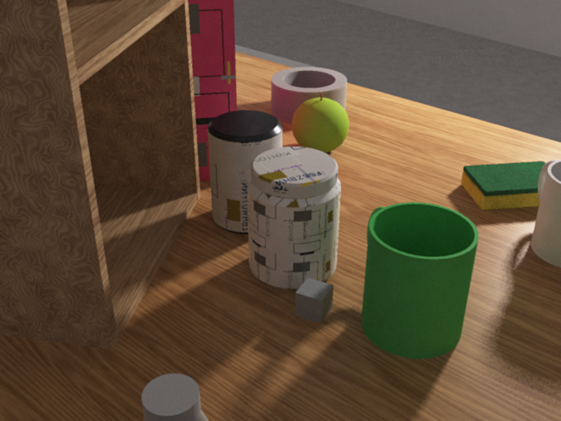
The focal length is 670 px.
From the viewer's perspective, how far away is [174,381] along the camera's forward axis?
1.177 feet

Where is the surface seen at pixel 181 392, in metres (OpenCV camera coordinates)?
(-0.052, 0.095, 0.352)

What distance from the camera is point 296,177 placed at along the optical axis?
0.56 metres

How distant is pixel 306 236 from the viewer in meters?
0.58

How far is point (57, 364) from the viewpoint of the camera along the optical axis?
52.7 cm

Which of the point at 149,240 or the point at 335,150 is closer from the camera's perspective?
the point at 149,240

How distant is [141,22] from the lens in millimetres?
540

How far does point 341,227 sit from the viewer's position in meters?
0.71

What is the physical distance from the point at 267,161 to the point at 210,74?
0.611ft

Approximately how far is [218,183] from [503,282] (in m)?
0.29

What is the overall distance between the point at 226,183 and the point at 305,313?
0.537 ft

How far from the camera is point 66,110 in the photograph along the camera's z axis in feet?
1.45

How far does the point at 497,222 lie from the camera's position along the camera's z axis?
717 millimetres

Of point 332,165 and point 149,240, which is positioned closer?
point 332,165

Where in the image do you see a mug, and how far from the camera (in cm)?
(548,215), 63.6 cm

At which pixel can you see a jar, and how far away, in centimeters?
(293, 216), 56.6 centimeters

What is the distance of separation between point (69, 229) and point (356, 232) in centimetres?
31.2

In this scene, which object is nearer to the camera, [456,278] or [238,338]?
[456,278]

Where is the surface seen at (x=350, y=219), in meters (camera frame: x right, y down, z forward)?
(0.075, 0.009, 0.721)
